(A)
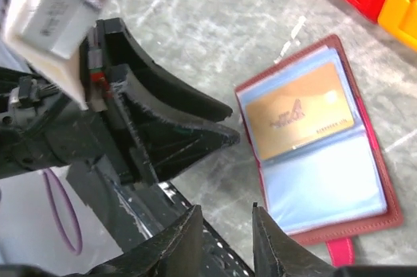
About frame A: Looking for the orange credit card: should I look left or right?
right

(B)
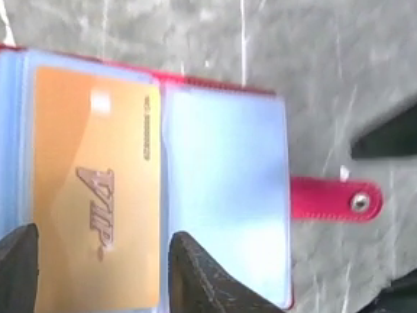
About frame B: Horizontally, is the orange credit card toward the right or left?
left

